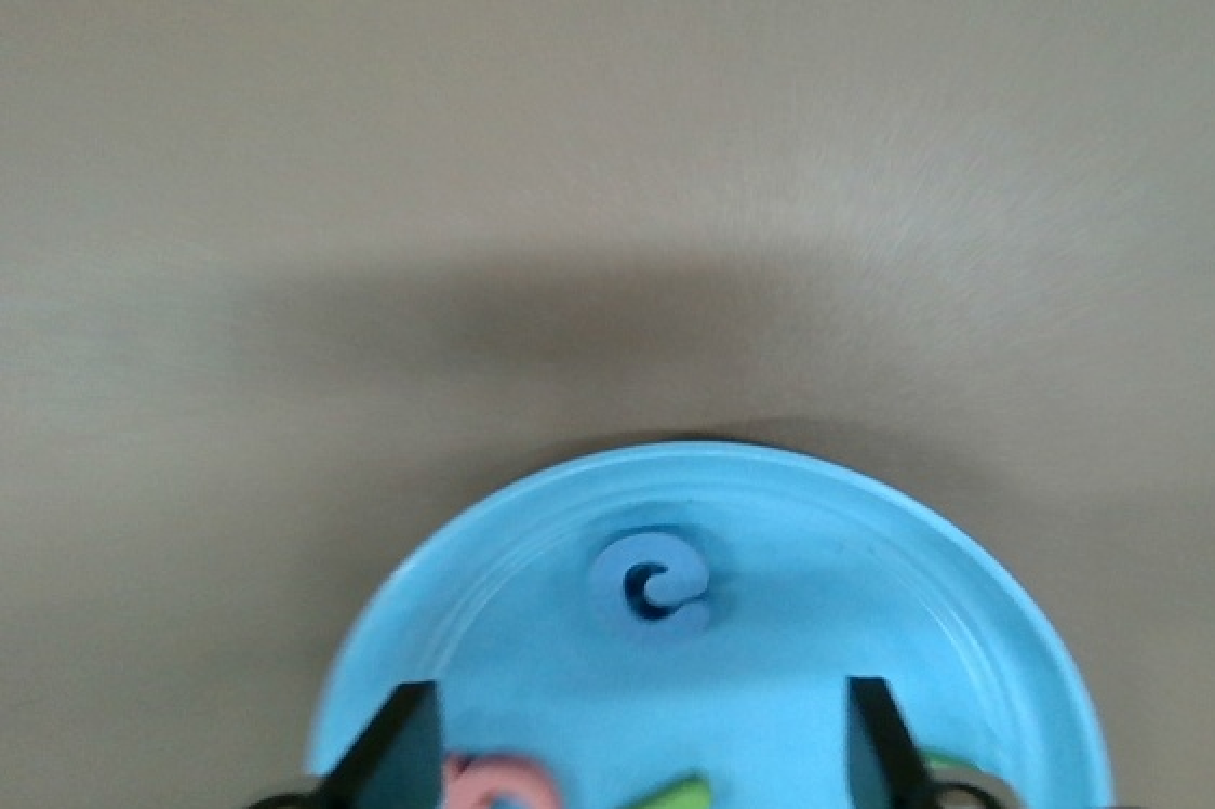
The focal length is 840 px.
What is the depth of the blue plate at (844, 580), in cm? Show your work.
Real span ≈ 18.6 cm
Edge pixels: (329, 679), (1079, 679)
Span in the image = 1079 - 329 = 750 px
Depth = focal length · real span / span in the image = 840 · 18.6 / 750 = 20.8 cm
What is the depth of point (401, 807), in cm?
13.3
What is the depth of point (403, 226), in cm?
21.8
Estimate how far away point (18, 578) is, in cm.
23.3
